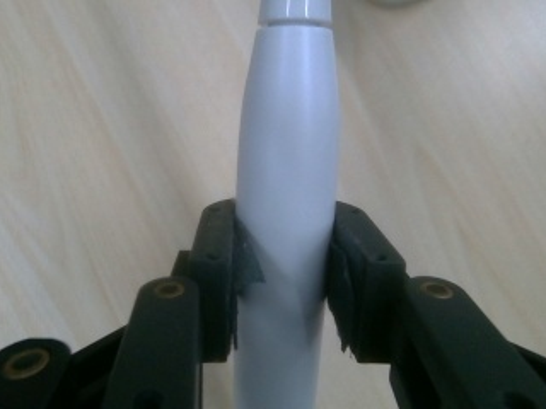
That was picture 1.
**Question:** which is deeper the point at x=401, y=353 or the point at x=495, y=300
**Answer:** the point at x=495, y=300

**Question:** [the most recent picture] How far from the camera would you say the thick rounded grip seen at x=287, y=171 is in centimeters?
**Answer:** 8.2 centimetres

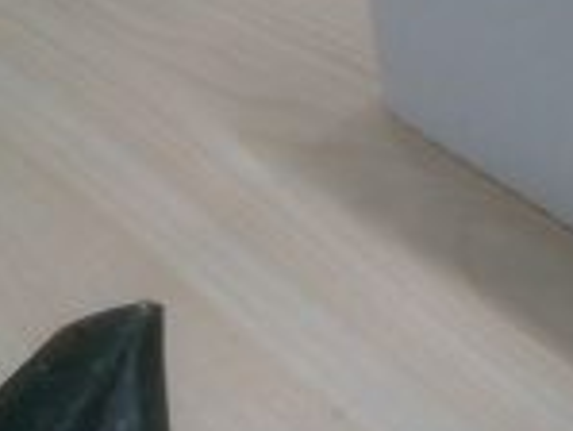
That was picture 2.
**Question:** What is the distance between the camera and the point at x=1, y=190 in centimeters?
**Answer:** 29.2 centimetres

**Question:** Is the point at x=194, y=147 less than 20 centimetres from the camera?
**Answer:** nope

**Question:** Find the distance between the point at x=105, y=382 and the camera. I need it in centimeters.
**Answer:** 8.3 centimetres

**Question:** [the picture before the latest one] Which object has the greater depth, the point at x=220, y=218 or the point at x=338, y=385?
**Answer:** the point at x=338, y=385

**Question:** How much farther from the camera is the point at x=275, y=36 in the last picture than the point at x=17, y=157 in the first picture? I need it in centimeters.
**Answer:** 16.1 centimetres

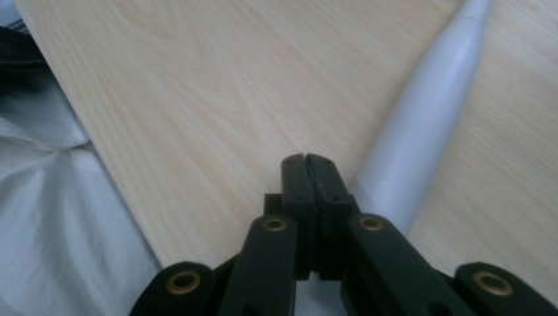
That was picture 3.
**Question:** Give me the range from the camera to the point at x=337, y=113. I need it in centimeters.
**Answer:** 14.0 centimetres

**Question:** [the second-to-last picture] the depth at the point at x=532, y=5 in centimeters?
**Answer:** 19.3 centimetres

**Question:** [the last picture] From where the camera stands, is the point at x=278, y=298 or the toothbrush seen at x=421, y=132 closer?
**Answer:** the point at x=278, y=298

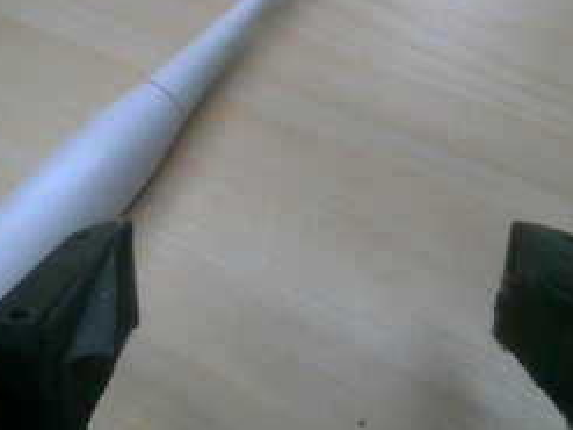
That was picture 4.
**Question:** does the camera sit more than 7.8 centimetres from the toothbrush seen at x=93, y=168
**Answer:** yep

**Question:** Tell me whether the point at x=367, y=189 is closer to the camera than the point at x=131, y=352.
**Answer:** nope

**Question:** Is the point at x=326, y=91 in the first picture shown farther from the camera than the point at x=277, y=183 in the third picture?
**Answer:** nope

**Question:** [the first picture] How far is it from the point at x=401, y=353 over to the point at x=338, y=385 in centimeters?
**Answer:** 13.9 centimetres

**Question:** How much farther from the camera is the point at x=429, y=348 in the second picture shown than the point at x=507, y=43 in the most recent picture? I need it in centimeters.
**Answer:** 3.4 centimetres

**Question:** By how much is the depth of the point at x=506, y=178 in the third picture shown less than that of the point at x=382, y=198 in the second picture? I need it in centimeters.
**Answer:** 13.2 centimetres

